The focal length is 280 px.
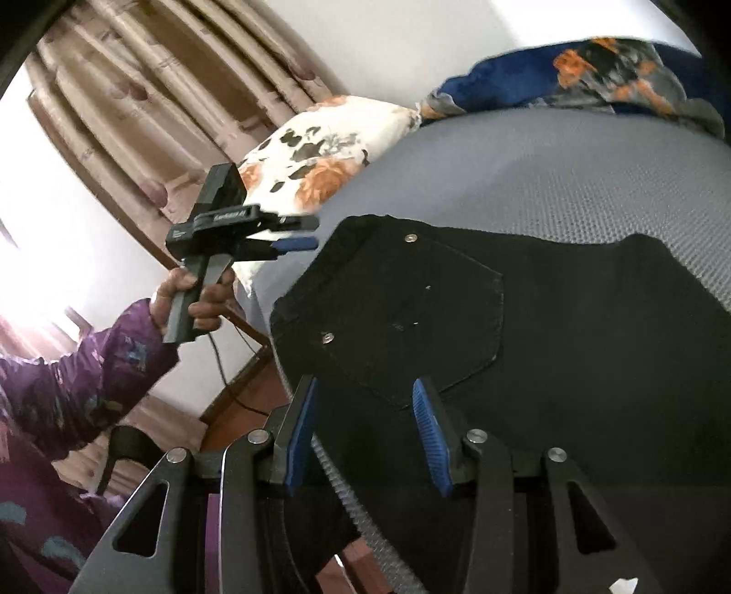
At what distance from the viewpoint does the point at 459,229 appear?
0.734ft

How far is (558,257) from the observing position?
154 mm

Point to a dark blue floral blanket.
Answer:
(571, 73)

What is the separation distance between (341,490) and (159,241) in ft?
3.35

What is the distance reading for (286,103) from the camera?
2.533 feet

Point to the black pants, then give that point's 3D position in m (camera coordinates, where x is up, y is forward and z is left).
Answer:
[571,329], at (-0.011, 0.123, -0.114)

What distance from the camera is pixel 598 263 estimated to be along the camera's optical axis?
0.429ft

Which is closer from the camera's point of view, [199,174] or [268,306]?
[268,306]

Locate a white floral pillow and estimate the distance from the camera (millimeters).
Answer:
(320, 156), 599 millimeters

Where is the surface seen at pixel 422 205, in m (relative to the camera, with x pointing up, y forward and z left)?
(0.130, 0.328, -0.073)

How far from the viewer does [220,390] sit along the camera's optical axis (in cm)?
134.0

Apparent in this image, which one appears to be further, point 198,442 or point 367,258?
point 198,442

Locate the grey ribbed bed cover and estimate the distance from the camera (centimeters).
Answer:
(571, 183), 19.9 centimeters

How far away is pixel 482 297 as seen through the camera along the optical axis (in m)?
0.17

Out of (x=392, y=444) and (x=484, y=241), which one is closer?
(x=392, y=444)

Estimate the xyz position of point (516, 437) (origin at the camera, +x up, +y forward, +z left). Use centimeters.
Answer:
(-6.2, 11.1, -7.4)

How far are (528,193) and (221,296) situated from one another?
0.34 m

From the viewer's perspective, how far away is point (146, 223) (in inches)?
28.86

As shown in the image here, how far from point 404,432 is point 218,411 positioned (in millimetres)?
1540

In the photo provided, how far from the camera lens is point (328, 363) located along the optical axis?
0.21m

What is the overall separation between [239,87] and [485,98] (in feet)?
2.66
